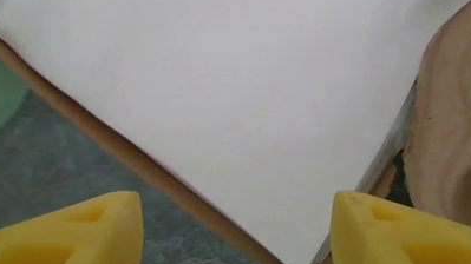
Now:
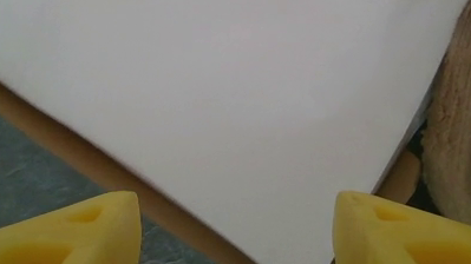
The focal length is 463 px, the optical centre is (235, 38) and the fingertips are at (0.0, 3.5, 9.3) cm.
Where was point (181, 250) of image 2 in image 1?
[216, 249]
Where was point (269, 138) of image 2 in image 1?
[277, 149]
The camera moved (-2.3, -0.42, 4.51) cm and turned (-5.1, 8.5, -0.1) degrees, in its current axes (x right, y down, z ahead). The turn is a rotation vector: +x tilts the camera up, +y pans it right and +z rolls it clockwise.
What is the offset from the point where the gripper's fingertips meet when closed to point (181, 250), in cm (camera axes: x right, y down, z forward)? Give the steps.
In image 1: (216, 249)
Lens distortion: small
Without the rotation = (216, 249) rotated by (5.1, -8.5, 0.1) degrees = (148, 204)
Shift in y = 204 - 250 = -46 px
Pixels from centre = 204 - 38 = 166 px
Depth = (focal length * move down - pixels from centre * move ahead) / shift = (463 * (-0.42) - 166 * 4.51) / (-46) = (-194.46 - 748.66) / (-46) = -943.12 / (-46) = 20.5 cm
Right of the camera = (x - centre x) * depth / focal length = (181 - 235) * 20.5 / 463 = -2.4 cm
Down from the camera = (y - centre y) * depth / focal length = (250 - 38) * 20.5 / 463 = 9.4 cm
From the fingertips = (right, down, depth) - fingertips = (-2.4, 9.4, 20.5) - (0.0, 3.5, 9.3) = (-2.4, 5.9, 11.2) cm
Between the fingers? no
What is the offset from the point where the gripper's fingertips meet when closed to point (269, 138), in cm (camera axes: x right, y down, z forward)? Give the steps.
In image 1: (277, 149)
Lens distortion: small
Without the rotation = (277, 149) rotated by (5.1, -8.5, 0.1) degrees = (208, 106)
Shift in x = 208 - 269 = -61 px
Pixels from centre = 208 - 235 = -27 px
Depth = (focal length * move right - pixels from centre * move ahead) / shift = (463 * (-2.3) - (-27) * 4.51) / (-61) = (-1064.9 - (-121.77)) / (-61) = -943.13 / (-61) = 15.5 cm
Right of the camera = (x - centre x) * depth / focal length = (269 - 235) * 15.5 / 463 = 1.1 cm
Down from the camera = (y - centre y) * depth / focal length = (138 - 38) * 15.5 / 463 = 3.3 cm
From the fingertips = (right, down, depth) - fingertips = (1.1, 3.3, 15.5) - (0.0, 3.5, 9.3) = (1.1, -0.2, 6.2) cm
Between the fingers? no
